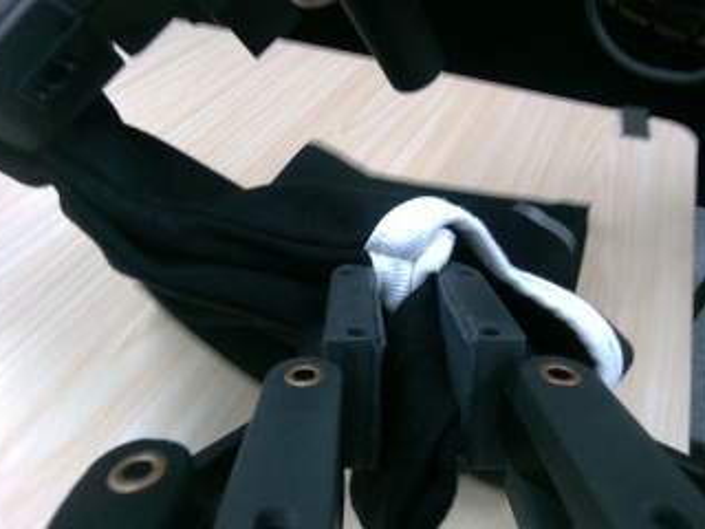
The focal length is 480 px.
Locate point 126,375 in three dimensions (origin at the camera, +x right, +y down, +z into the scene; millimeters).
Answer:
(-113, 56, 240)

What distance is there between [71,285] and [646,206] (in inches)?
14.63

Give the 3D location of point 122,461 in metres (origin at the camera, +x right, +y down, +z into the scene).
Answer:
(-0.028, 0.024, 0.058)

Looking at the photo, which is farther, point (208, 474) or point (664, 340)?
point (664, 340)

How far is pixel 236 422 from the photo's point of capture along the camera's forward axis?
22.3 centimetres

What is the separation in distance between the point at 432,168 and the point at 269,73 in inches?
8.10

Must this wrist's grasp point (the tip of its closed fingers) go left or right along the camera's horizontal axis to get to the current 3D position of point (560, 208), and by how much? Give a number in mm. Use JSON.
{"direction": "right", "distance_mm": 124}

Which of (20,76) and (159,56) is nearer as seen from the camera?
(20,76)

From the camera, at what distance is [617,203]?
1.059ft

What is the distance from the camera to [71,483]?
20.6 centimetres

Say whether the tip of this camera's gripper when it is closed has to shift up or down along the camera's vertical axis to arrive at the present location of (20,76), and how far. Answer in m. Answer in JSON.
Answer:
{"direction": "up", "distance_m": 0.046}

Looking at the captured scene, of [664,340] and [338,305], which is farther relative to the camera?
[664,340]

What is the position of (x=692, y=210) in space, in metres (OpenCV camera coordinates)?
(0.232, -0.037, 0.317)

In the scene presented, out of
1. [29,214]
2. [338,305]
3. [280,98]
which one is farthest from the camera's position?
[280,98]

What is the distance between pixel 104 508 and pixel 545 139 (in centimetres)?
39.2

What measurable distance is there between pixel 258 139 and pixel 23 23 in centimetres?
29.1

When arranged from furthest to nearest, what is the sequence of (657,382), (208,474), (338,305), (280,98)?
(280,98) > (657,382) > (338,305) > (208,474)

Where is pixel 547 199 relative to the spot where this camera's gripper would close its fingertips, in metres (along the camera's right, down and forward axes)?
(0.123, -0.052, 0.214)

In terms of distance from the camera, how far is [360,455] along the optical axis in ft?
0.263

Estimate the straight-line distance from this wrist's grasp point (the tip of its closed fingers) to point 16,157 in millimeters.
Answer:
102

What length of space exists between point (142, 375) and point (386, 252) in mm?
179

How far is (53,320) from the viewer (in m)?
0.265

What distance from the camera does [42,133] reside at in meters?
0.111

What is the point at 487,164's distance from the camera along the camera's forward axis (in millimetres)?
356

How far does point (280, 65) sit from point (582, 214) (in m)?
0.318

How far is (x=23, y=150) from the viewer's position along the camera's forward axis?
0.382ft

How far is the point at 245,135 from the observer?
1.265 feet
